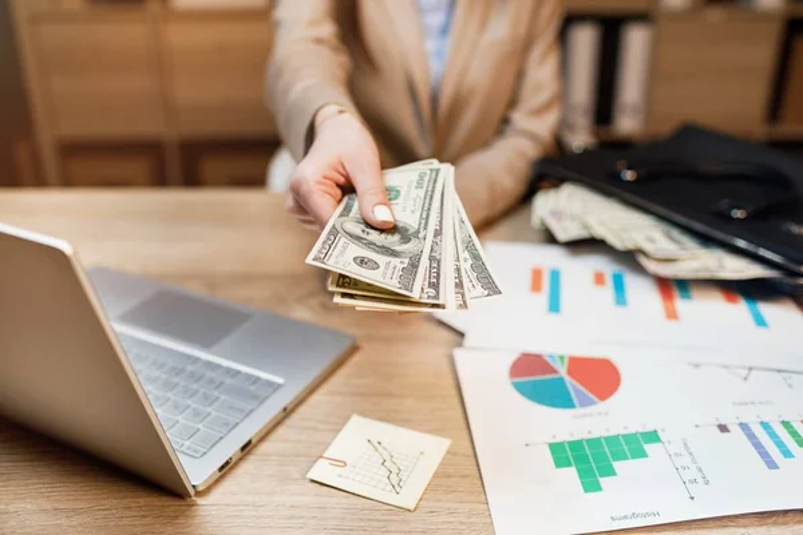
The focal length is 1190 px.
The camera is separated from the book on shelf located at (581, 80) by 2.55 m.
The camera is separated from the spot at pixel (162, 234) by 1.36 m.
The camera is separated from the spot at pixel (129, 218) by 1.41 m.
